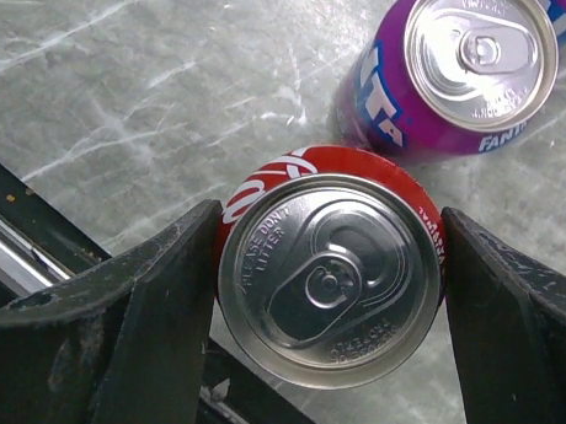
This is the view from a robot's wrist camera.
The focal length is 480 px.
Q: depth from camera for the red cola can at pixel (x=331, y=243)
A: Roughly 117mm.
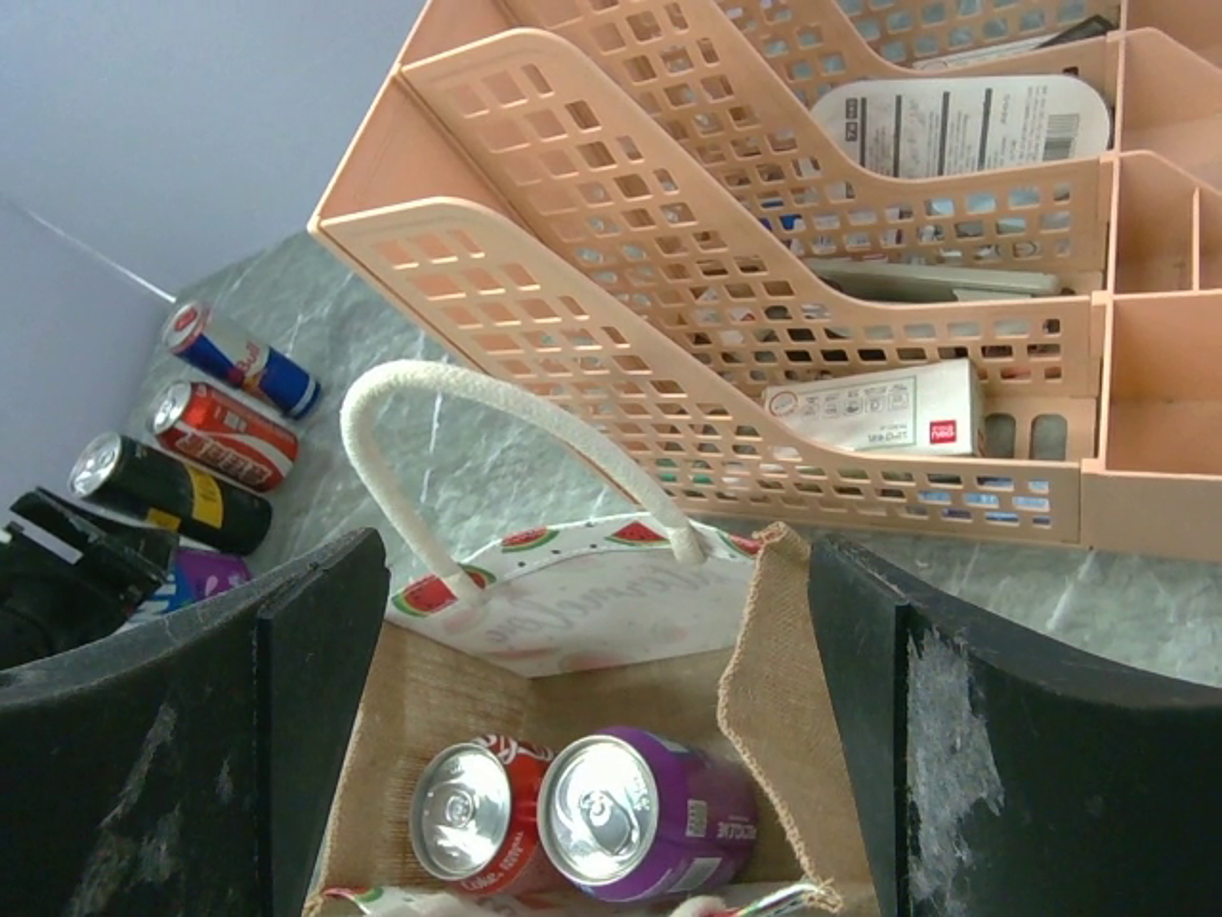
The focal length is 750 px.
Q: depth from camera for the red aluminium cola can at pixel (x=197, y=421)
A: Roughly 604mm.
